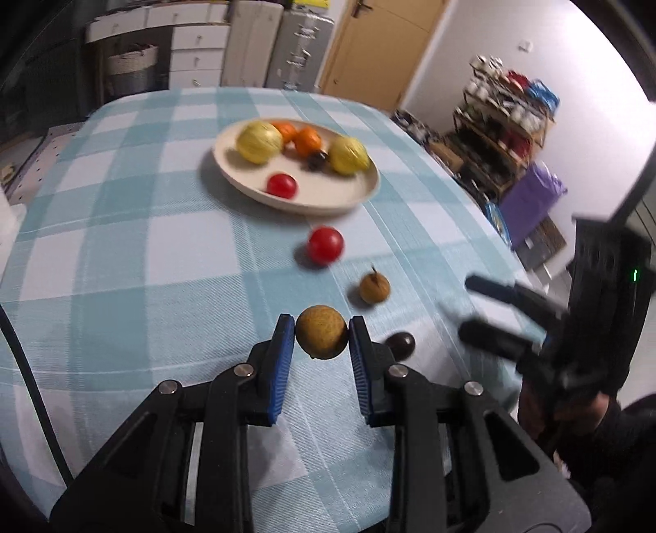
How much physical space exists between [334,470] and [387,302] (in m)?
0.166

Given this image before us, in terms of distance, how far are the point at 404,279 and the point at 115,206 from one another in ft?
1.135

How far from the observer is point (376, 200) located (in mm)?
356

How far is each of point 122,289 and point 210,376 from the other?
11.1cm

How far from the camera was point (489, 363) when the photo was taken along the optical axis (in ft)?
0.765

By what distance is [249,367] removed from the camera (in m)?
0.074

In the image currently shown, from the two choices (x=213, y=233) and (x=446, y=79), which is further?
(x=446, y=79)

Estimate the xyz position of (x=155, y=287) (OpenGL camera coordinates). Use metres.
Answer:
(-0.143, -0.026, -0.182)

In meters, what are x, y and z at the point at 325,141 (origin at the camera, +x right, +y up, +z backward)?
(0.007, 0.196, -0.394)

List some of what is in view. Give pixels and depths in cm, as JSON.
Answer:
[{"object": "round brown fruit", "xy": [322, 337], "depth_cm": 10.7}, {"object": "dark plum", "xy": [401, 343], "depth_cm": 19.3}, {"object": "shoe rack", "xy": [509, 111], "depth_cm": 123.1}]

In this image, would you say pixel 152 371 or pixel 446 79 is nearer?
pixel 152 371

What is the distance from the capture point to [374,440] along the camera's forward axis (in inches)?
6.23

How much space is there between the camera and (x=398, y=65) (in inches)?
84.75

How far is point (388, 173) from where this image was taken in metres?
0.424

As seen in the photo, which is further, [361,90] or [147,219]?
[361,90]

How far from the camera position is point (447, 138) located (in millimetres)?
1879

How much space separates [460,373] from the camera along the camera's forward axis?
0.216 metres

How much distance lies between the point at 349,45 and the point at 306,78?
85.0 cm
